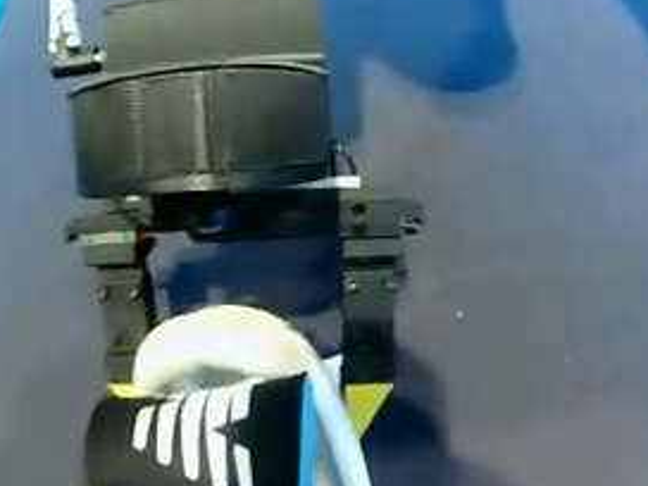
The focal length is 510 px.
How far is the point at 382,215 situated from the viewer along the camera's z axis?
0.173 metres

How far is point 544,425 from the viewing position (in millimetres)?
228

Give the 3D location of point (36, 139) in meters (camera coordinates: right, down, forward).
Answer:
(-0.213, -0.086, 0.334)

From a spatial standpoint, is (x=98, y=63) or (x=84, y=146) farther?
(x=98, y=63)

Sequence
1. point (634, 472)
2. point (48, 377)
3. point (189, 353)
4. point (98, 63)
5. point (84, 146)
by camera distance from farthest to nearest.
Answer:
point (48, 377) > point (634, 472) > point (98, 63) > point (189, 353) > point (84, 146)

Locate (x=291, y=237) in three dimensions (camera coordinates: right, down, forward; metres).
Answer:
(-0.011, -0.002, 0.181)

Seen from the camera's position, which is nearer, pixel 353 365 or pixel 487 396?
pixel 353 365

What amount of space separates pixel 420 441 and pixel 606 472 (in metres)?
0.106

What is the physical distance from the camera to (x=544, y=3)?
1.146 feet

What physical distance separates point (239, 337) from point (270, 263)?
0.134 meters

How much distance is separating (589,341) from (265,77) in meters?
0.226

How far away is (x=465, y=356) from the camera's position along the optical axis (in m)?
0.246

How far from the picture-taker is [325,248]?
276mm

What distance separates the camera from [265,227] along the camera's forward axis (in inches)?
7.06

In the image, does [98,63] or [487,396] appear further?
[487,396]

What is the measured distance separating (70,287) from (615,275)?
1.067 feet

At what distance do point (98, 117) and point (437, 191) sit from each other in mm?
215

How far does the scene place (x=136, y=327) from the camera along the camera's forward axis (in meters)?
0.186

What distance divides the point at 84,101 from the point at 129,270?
95mm

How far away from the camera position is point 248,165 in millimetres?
103

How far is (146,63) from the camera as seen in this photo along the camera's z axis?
13.9cm

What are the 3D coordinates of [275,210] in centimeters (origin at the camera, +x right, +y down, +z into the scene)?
(-1.7, -1.1, 17.6)

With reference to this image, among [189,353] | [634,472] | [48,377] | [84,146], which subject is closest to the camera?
[84,146]
